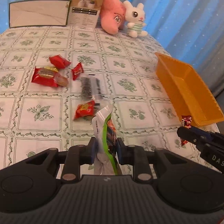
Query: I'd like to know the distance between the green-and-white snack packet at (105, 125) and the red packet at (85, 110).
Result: 10.6 cm
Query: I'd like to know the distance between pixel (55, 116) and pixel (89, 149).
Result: 15.1 cm
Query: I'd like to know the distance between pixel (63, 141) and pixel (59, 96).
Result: 9.6 cm
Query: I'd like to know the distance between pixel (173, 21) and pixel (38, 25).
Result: 84.6 cm
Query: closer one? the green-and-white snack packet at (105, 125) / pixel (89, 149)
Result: pixel (89, 149)
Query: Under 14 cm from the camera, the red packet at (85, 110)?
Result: no
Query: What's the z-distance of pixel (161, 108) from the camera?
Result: 32.6 cm
